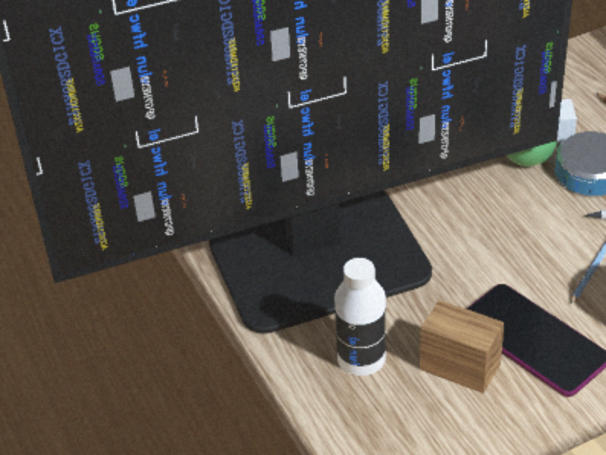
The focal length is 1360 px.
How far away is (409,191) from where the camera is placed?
1.604 meters

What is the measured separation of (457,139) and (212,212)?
10.97 inches

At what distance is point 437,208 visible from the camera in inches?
62.25

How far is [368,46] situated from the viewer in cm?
134.7

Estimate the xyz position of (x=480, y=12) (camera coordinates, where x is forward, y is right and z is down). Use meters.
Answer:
(1.368, 0.178, -0.216)

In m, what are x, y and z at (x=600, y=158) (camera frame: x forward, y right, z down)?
(1.579, 0.347, -0.081)

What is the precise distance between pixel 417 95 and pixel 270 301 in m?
0.273

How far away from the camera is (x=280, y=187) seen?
1.429 meters

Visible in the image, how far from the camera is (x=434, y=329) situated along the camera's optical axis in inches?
53.55

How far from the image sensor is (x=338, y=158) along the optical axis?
143.1 cm

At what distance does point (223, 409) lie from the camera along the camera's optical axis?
239.2 cm

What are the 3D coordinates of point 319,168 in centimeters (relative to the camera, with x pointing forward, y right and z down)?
(143.2, 1.8, -6.2)

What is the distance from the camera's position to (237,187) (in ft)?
4.619

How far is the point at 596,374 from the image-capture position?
138.3cm
